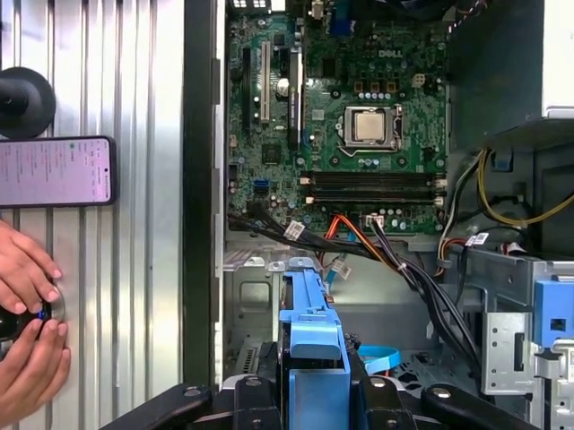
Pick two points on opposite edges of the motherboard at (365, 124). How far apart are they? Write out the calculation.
True size ≈ 24.2 cm
Edges: (230, 121), (445, 126)
Size in pixels = √((445 − 230)² + (126 − 121)²) = 215 px
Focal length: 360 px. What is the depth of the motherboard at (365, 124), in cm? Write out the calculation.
Depth = focal length × true size / size in pixels = 360 × 24.2 / 215 = 40.5 cm
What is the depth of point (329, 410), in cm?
12.0
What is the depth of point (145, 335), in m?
0.419
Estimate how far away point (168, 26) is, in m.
0.413
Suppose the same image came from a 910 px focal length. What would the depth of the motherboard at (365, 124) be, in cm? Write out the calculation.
Depth = focal length × true size / size in pixels = 910 × 24.2 / 215 = 102.4 cm
